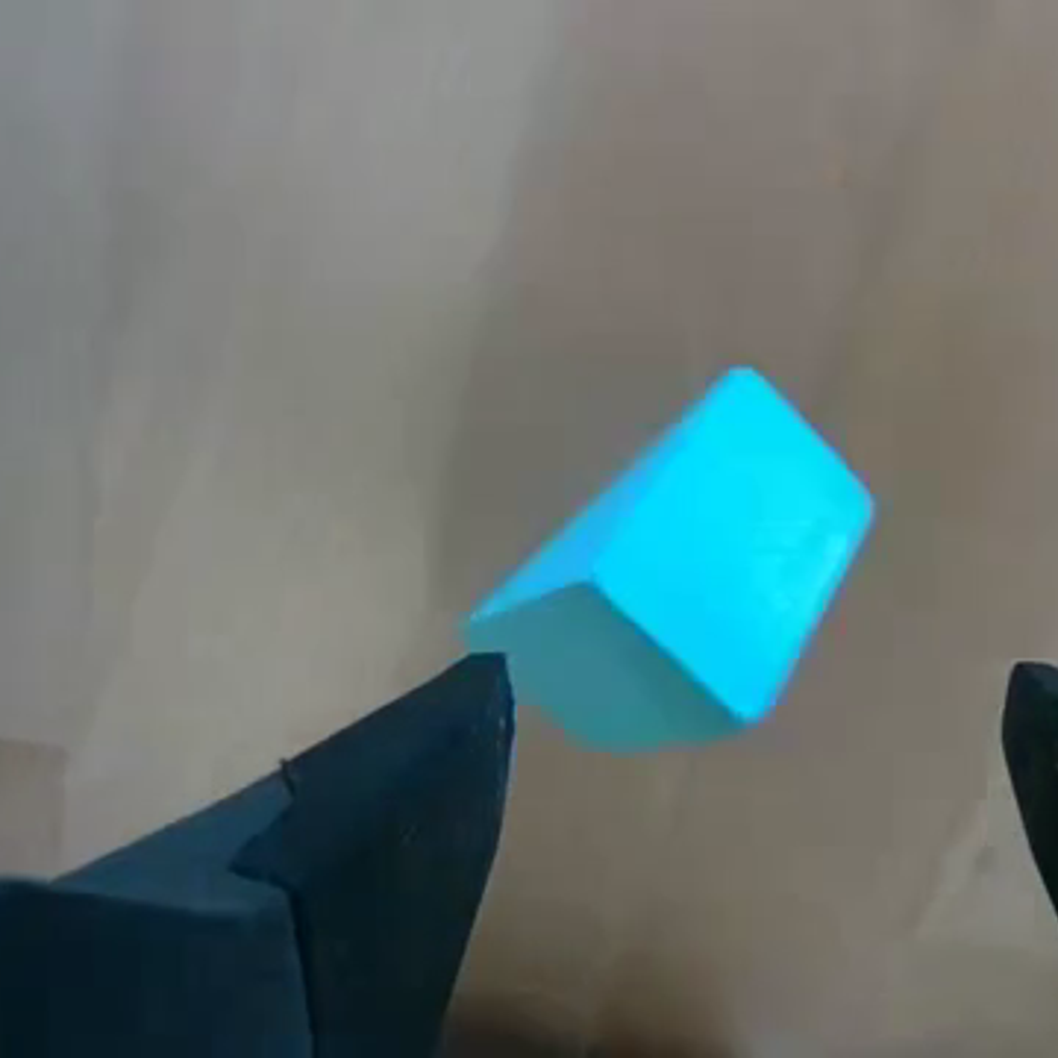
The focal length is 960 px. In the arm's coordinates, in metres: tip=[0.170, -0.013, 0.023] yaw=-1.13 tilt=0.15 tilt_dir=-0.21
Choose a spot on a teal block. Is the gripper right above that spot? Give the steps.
Teal block: at (674, 574)
Spot straight below the gripper: (747, 691)
Gap right in the picture ~ -0.009 m
Gap up in the picture ~ 0.014 m
Picture right, in the arm's axes = (cos(yaw), sin(yaw)) = (cos(-1.13), sin(-1.13)) = (0.427, -0.904)
Picture up, in the arm's axes = (-sin(yaw), cos(yaw)) = (0.904, 0.427)
Move = gap right * picture right + gap up * picture up = -0.009 * (0.427, -0.904) + 0.014 * (0.904, 0.427) = (0.009, 0.014) m
New position = tip + move = (0.170, -0.013) + (0.009, 0.014) = (0.179, 0.001) m
Length of the move = sqrt(0.009**2 + 0.014**2) = 0.017 m
Lined up (within 0.02 m)? 0.017 < 0.02, so yes
